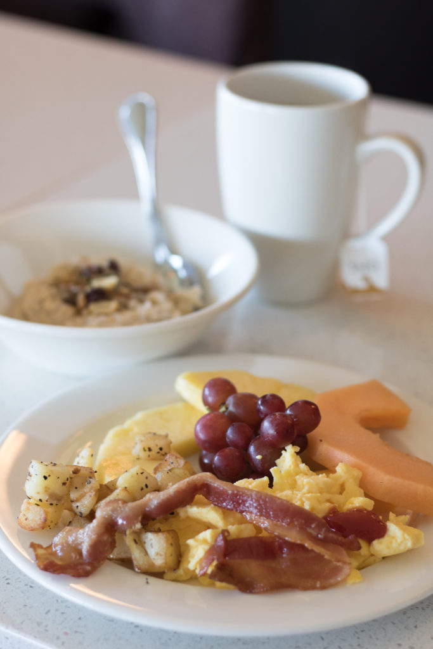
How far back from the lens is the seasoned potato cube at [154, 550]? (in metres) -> 0.438 meters from the camera.
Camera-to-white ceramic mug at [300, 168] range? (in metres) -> Somewhere near 0.598 meters.
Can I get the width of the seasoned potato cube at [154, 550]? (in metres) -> Maybe 0.021 meters.
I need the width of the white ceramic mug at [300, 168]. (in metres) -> My estimate is 0.113 meters.
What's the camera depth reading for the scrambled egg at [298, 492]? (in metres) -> Roughly 0.454 meters.
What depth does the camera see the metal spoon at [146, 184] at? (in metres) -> Roughly 0.649 meters from the viewpoint.
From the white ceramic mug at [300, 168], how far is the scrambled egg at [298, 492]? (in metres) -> 0.212 meters
